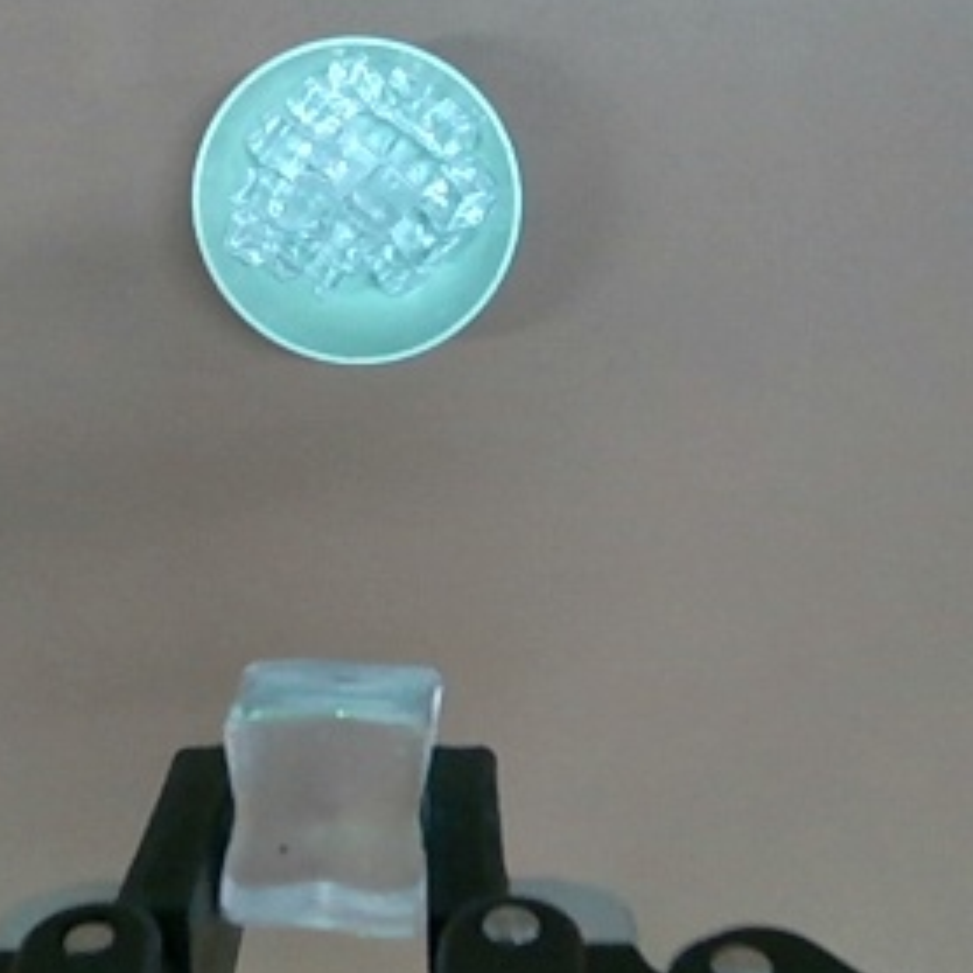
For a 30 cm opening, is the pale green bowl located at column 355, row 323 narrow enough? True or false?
true
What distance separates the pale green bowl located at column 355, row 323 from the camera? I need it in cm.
roughly 57.8 cm
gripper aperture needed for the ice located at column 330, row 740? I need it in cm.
roughly 2.0 cm
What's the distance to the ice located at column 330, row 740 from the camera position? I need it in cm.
roughly 15.4 cm
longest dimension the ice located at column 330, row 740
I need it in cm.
roughly 3.0 cm
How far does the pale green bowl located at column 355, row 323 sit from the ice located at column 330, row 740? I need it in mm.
roughly 427 mm
